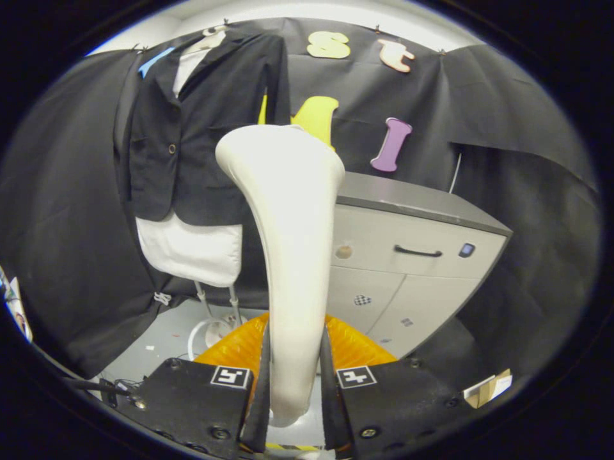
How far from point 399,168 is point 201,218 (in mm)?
819

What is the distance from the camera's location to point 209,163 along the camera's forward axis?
0.34 metres

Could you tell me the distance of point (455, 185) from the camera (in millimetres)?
774

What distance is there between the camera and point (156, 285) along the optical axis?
1.15m

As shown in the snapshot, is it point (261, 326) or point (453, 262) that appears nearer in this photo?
point (261, 326)

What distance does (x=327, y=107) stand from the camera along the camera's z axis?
25.74 inches

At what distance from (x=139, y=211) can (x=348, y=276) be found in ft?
1.64

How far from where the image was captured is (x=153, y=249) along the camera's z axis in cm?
42.2

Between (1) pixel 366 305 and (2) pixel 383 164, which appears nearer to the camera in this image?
(1) pixel 366 305

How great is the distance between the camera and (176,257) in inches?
17.05

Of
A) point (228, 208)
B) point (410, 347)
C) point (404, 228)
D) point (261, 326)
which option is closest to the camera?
point (261, 326)

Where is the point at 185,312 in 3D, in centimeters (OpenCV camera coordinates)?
(-86.6, 67.8, 116.8)

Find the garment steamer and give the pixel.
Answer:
(289, 255)

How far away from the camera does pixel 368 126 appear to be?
2.359ft

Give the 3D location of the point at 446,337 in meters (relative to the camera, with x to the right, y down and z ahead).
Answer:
(0.876, 0.749, 0.868)

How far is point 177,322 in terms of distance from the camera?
1.06 metres

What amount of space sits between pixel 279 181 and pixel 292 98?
75.4 cm

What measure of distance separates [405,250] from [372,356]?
302mm
